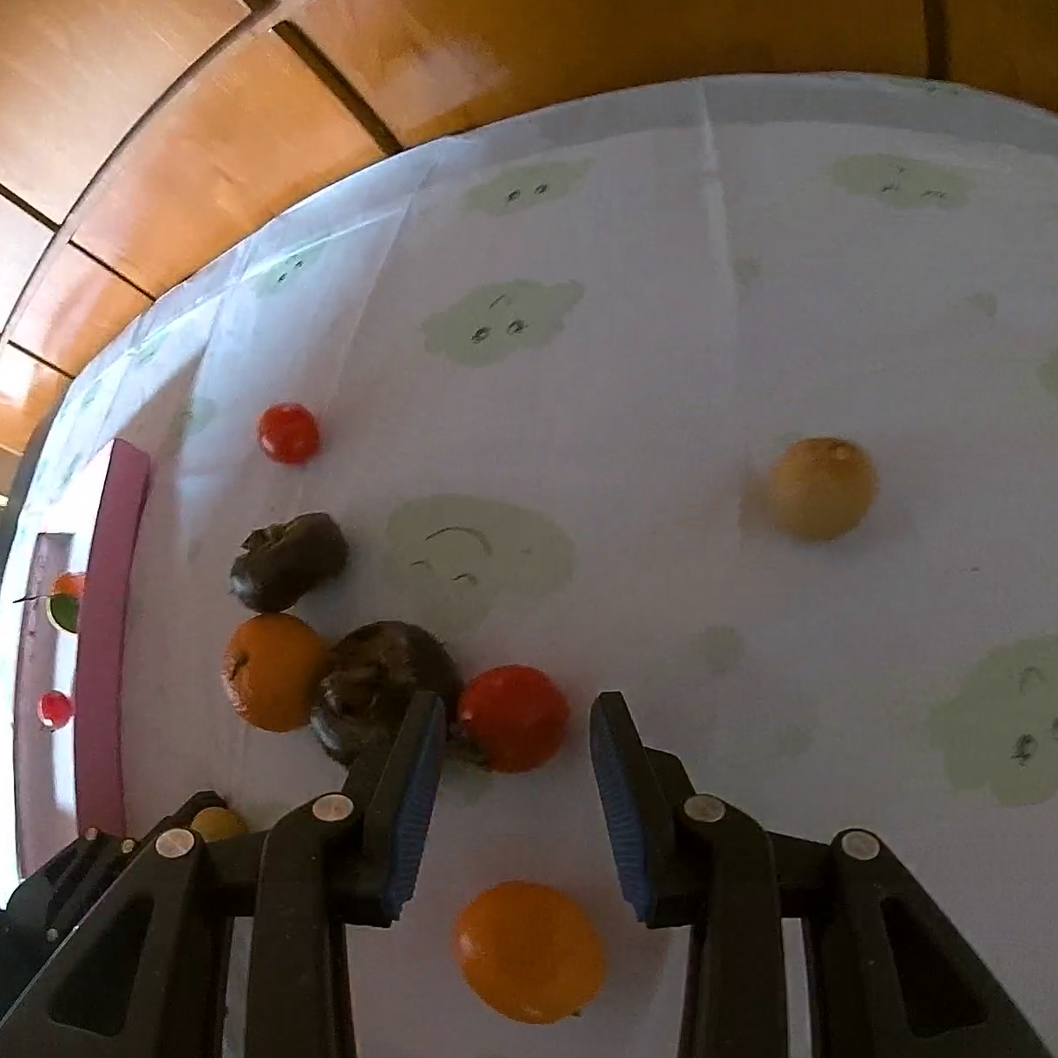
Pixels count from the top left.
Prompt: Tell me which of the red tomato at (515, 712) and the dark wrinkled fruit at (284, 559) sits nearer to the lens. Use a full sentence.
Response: Looking at the red tomato at (515, 712) and the dark wrinkled fruit at (284, 559), what sits nearer the lens is the red tomato.

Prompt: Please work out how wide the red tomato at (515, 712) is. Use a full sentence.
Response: A grasp on the red tomato at (515, 712) requires a jaw opening of about 2.4 cm.

